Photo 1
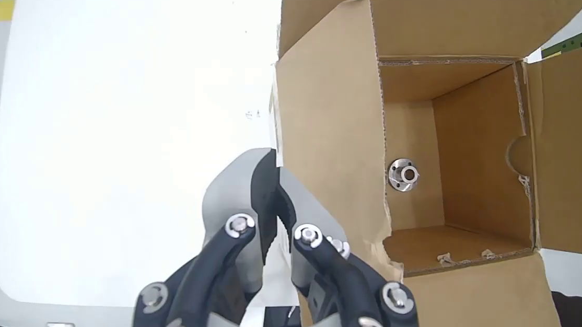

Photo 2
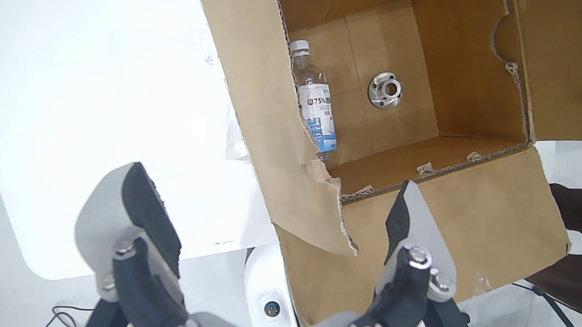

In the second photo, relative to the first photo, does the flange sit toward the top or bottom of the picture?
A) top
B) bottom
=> A) top
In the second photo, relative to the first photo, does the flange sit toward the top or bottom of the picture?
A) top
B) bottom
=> A) top
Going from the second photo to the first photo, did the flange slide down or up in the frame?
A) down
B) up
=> A) down
